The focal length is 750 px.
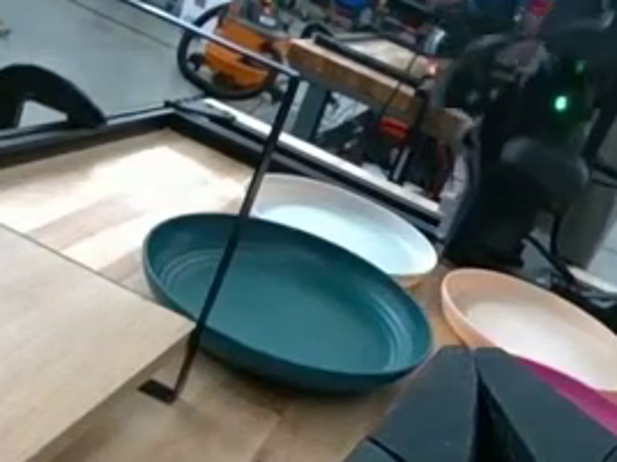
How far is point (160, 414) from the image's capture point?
1.256 feet

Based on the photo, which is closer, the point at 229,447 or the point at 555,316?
the point at 229,447

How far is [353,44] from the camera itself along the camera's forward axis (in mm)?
2116

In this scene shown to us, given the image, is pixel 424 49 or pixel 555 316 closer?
pixel 555 316

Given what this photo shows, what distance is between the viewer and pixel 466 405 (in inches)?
3.18

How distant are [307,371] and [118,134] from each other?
1.277 ft

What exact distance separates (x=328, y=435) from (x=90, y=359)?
14.4cm

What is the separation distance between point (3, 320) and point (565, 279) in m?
0.572

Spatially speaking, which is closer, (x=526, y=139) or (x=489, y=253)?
(x=526, y=139)

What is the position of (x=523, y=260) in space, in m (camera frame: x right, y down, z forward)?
(0.225, 0.031, 0.755)

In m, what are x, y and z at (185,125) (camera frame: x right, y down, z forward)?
(-0.127, -0.112, 0.819)

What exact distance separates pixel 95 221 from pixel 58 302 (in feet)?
0.651

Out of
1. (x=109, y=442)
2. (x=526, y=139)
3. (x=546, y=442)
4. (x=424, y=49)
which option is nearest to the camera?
(x=546, y=442)

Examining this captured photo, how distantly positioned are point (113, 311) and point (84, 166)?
301 mm

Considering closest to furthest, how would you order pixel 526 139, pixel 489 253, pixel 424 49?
pixel 526 139 → pixel 489 253 → pixel 424 49

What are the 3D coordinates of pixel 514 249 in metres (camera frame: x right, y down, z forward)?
(0.210, 0.018, 0.738)

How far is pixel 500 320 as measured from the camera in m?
0.639

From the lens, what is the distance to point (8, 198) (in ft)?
1.780

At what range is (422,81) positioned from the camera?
1.909 m

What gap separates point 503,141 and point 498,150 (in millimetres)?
11

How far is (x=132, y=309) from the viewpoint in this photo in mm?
377

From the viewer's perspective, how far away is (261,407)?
16.37 inches

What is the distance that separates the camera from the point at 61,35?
14.083 ft
